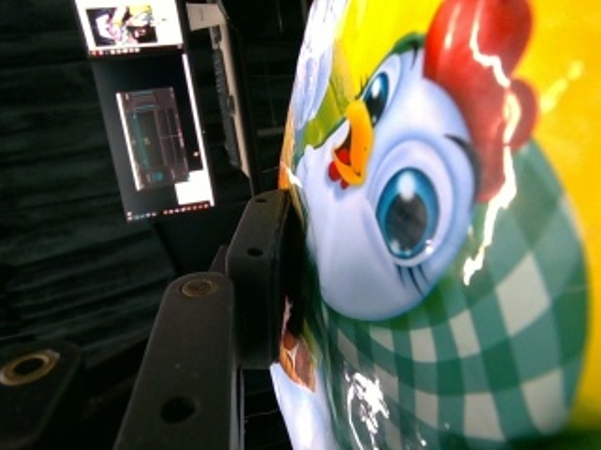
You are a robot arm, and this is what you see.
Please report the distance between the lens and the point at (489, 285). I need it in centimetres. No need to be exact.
5
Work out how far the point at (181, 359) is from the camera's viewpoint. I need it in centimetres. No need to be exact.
6
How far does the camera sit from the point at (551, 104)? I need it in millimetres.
42
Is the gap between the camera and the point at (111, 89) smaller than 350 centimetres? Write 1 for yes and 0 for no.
1
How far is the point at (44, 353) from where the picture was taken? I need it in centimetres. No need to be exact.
7
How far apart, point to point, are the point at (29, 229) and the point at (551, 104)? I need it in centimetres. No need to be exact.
244
